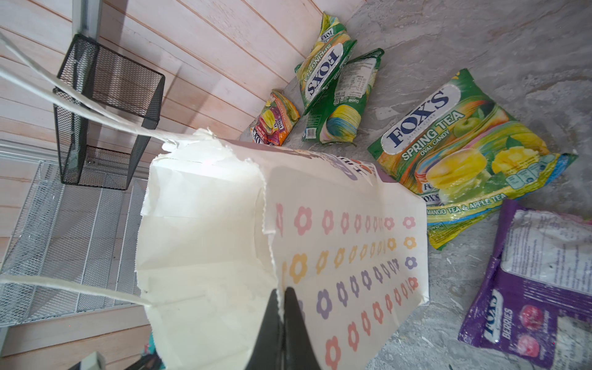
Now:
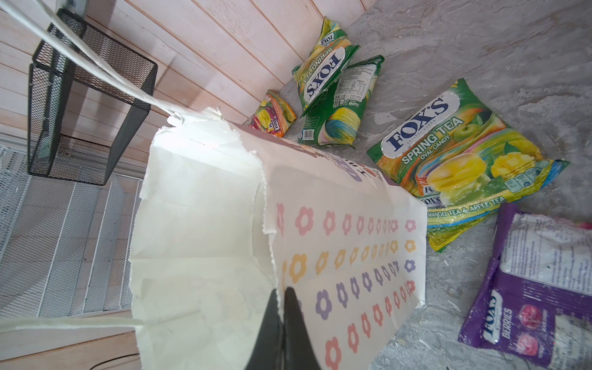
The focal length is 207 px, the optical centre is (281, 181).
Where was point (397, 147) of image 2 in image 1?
[397, 143]
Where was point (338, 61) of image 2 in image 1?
[336, 58]
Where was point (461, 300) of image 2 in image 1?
[463, 298]
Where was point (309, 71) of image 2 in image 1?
[309, 70]
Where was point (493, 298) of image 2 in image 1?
[494, 297]
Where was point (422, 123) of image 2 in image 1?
[422, 118]
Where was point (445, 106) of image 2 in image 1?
[445, 100]
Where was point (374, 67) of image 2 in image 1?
[373, 60]
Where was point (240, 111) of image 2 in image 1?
[247, 112]
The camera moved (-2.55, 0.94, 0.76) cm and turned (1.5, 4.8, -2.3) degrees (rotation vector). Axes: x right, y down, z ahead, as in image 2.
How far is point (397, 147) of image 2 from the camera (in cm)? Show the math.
Match in image 1: (397, 143)
Lens distortion: small
Corrected for the turn = (397, 143) rotated by (-1.5, -4.8, 2.3) degrees = (376, 154)
Disparity in x = 376 - 397 = -21 px
Pixels from centre = 376 - 281 = 95 px
Depth = (focal length * move right - pixels from centre * move ahead) / disparity = (207 * (-2.55) - 95 * 0.76) / (-21) = (-527.85 - 72.2) / (-21) = -600.05 / (-21) = 28.6 cm
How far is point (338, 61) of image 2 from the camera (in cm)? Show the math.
Match in image 1: (336, 58)
Lens distortion: small, but non-square pixels can throw off triangulation
Estimated depth ~ 34.4 cm
